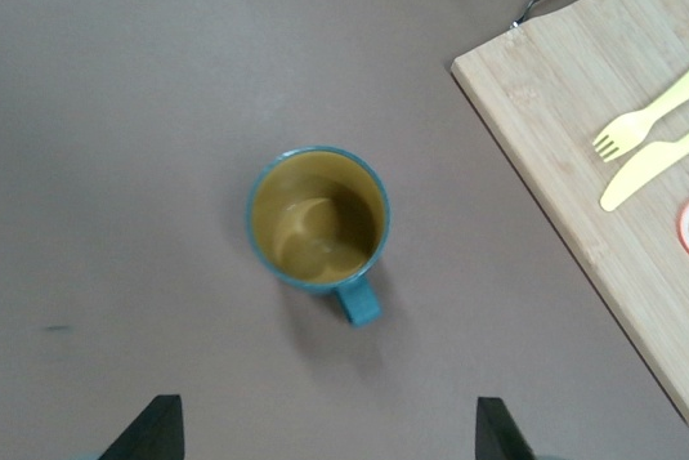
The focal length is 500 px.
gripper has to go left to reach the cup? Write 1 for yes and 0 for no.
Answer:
1
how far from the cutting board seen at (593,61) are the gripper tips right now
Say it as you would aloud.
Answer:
Thirty-seven centimetres.
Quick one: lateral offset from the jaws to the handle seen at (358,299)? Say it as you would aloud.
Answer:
Right one centimetre.
